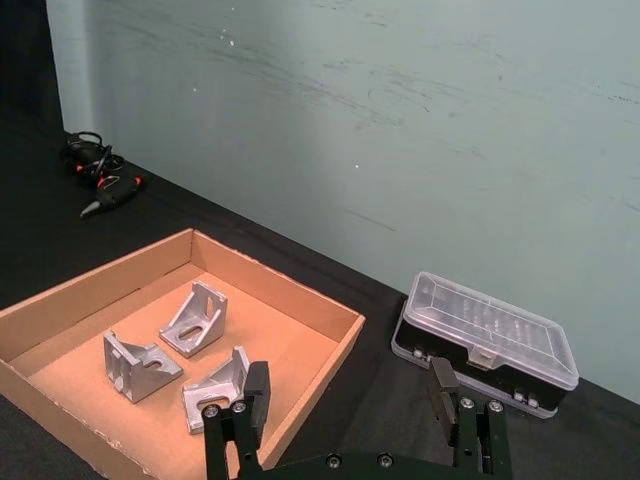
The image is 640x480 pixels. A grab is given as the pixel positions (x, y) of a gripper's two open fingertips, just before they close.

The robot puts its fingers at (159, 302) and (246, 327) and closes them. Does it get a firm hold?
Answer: Yes

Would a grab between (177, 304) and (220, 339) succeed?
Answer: Yes

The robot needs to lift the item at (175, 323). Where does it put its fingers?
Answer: [[171, 305], [220, 342]]

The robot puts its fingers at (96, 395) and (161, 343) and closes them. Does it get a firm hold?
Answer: Yes

